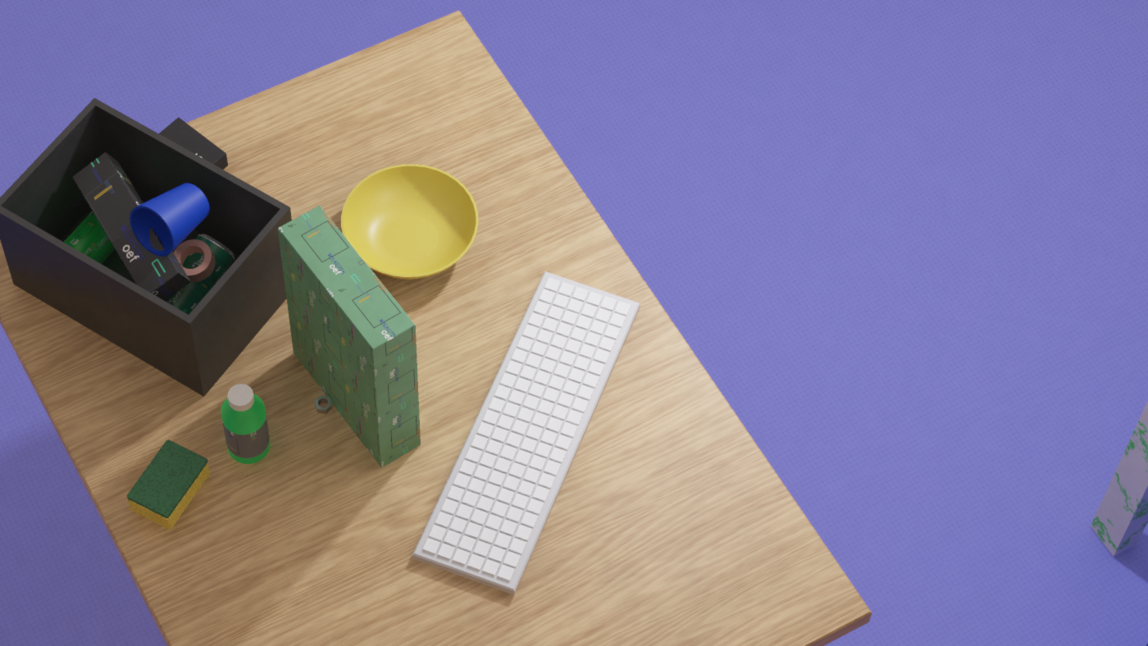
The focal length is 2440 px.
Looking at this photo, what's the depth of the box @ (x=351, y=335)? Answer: around 2.77 m
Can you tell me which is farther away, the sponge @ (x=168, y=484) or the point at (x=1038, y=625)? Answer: the point at (x=1038, y=625)
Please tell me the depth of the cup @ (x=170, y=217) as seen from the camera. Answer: around 2.92 m
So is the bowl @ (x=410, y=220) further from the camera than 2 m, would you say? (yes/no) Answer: yes
